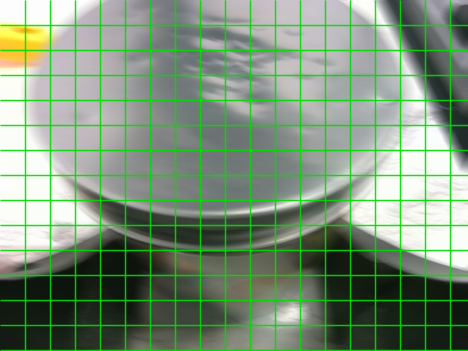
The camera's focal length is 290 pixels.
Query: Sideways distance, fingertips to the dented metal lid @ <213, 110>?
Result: Left by 3 mm.
